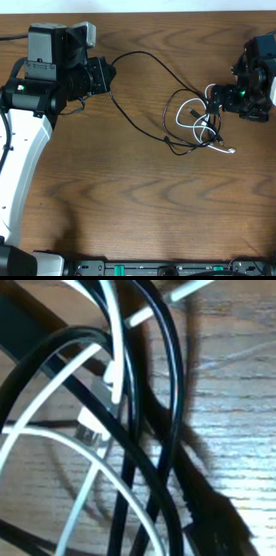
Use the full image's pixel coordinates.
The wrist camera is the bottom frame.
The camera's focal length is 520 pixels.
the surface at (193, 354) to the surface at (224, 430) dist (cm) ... 2.7
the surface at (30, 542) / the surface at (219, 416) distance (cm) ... 9.7
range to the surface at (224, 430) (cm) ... 16.9
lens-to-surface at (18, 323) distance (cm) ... 17.0
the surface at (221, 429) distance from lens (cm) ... 16.9
